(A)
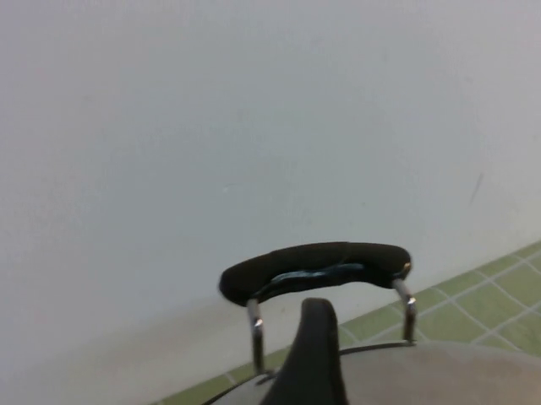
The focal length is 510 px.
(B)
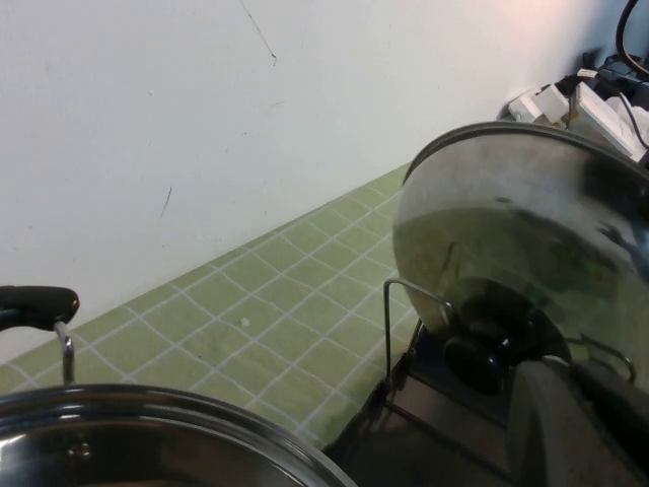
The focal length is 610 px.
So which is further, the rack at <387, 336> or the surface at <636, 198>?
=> the rack at <387, 336>
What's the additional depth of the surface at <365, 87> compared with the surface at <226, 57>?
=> 20.7 centimeters
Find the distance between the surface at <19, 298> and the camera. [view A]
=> 26.5 centimeters
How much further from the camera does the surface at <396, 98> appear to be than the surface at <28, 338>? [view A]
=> 6.4 centimeters
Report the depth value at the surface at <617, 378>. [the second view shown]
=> 10.3 centimeters
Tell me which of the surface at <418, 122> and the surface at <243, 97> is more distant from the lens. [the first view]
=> the surface at <418, 122>
